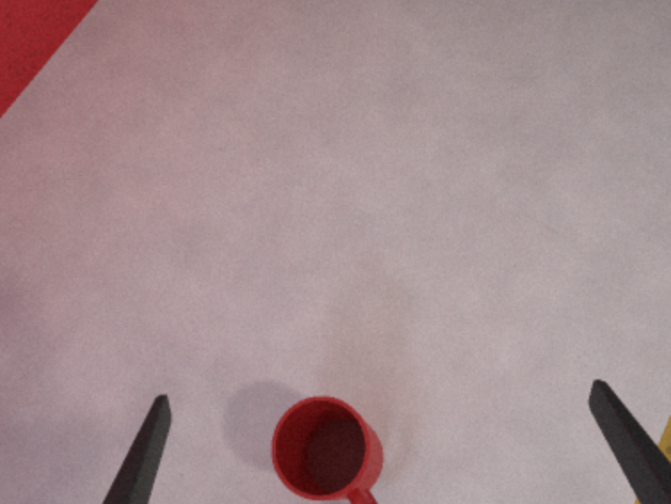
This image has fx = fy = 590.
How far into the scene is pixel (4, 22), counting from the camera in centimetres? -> 64 cm.
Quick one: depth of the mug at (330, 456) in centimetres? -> 48 cm.
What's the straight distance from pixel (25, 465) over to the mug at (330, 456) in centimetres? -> 28 cm.
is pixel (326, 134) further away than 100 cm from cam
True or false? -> False.
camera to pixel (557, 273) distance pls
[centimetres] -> 52 cm.
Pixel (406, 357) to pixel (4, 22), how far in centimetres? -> 56 cm.
